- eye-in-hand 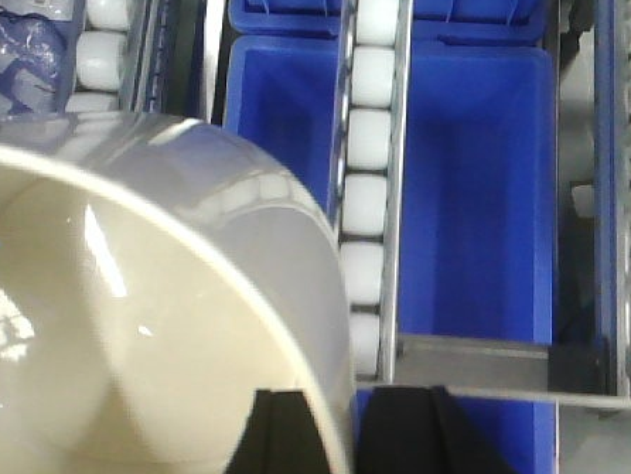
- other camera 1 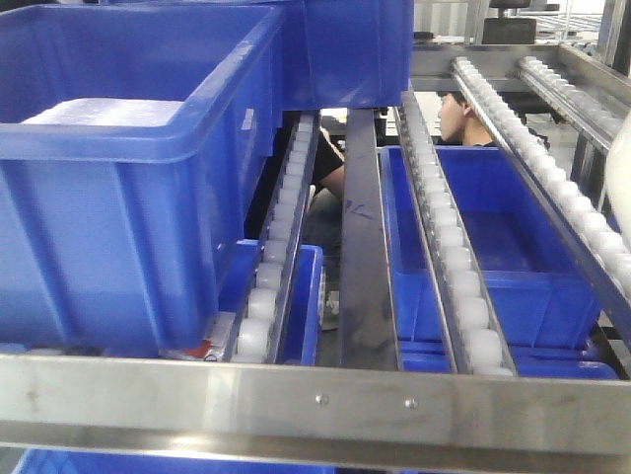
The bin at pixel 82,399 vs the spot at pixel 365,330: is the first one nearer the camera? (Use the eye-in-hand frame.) Yes.
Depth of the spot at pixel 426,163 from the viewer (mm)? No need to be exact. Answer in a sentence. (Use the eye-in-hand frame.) In camera coordinates, the spot at pixel 426,163 has a depth of 880 mm.
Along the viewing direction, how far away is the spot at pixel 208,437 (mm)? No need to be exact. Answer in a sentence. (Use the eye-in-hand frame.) The distance from the camera to the spot at pixel 208,437 is 174 mm.
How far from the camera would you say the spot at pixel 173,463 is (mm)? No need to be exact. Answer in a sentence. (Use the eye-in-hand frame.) The image puts the spot at pixel 173,463 at a depth of 177 mm.
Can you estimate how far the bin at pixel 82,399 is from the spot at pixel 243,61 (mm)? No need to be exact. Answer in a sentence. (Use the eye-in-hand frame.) Between the spot at pixel 243,61 and the bin at pixel 82,399, the distance is 657 mm.
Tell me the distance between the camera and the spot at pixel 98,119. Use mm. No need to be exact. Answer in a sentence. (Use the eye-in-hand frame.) The distance from the camera to the spot at pixel 98,119 is 124 mm.
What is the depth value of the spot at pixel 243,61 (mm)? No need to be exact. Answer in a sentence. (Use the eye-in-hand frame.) From the lens, the spot at pixel 243,61 is about 789 mm away.
